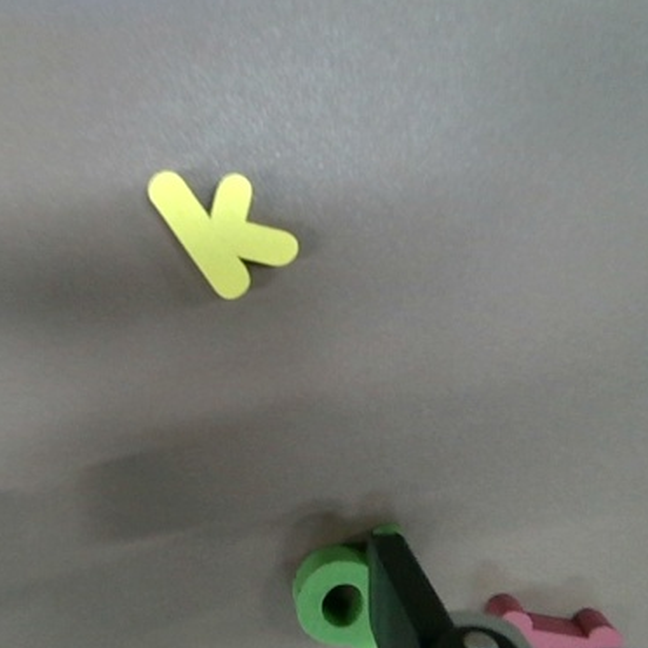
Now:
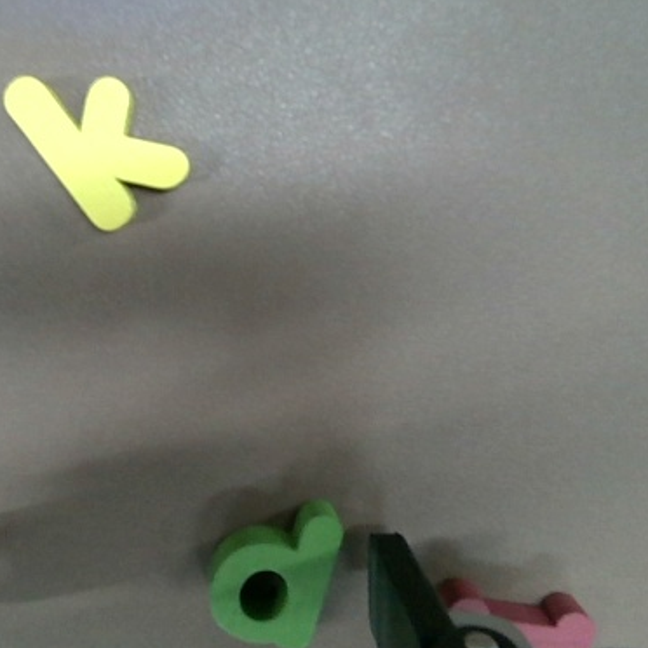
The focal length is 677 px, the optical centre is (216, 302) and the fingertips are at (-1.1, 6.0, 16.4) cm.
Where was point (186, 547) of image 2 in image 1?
[276, 561]
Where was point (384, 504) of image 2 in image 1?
[444, 530]
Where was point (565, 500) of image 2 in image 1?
[596, 531]
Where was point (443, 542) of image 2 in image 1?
[492, 563]
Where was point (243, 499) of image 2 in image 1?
[325, 522]
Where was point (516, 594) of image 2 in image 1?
[554, 610]
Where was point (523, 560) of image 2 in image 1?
[560, 580]
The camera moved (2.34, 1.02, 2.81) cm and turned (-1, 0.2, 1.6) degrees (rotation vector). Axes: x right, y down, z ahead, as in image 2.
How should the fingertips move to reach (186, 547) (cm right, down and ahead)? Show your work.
Same point in image 1: (276, 561)
Lens distortion: small
With the camera's turn undone = (276, 561) rotated by (1, -0.2, -1.6) degrees = (280, 546)
Parallax in x = 280 − 186 = 94 px
Pixels from centre = 280 − 216 = 64 px
Depth = (focal length × move right − pixels from centre × move ahead) ÷ parallax = (677 × 2.34 − 64 × 2.81) ÷ 94 = (1584.18 − 179.84) ÷ 94 = 1404.34 ÷ 94 = 14.9 cm
Right of the camera = (x − centre x) × depth ÷ focal length = (186 − 216) × 14.9 ÷ 677 = -0.7 cm
Down from the camera = (y − centre y) × depth ÷ focal length = (547 − 302) × 14.9 ÷ 677 = 5.4 cm
From the fingertips = (right, down, depth) − fingertips = (-0.7, 5.4, 14.9) − (-1.1, 6.0, 16.4) = (0.4, -0.6, -1.5) cm
Would the fingertips close on that exact spot? yes
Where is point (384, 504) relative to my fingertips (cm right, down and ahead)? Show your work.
Same point in image 1: (444, 530)
Lens distortion: small
With the camera's turn undone = (444, 530) rotated by (1, -0.2, -1.6) degrees = (446, 510)
Parallax in x = 446 − 384 = 62 px
Pixels from centre = 446 − 216 = 230 px
Depth = (focal length × move right − pixels from centre × move ahead) ÷ parallax = (677 × 2.34 − 230 × 2.81) ÷ 62 = (1584.18 − 646.3) ÷ 62 = 937.88 ÷ 62 = 15.1 cm
Right of the camera = (x − centre x) × depth ÷ focal length = (384 − 216) × 15.1 ÷ 677 = 3.7 cm
Down from the camera = (y − centre y) × depth ÷ focal length = (504 − 302) × 15.1 ÷ 677 = 4.5 cm
From the fingertips = (right, down, depth) − fingertips = (3.7, 4.5, 15.1) − (-1.1, 6.0, 16.4) = (4.8, -1.5, -1.3) cm
Would the fingertips close on that exact spot? maybe
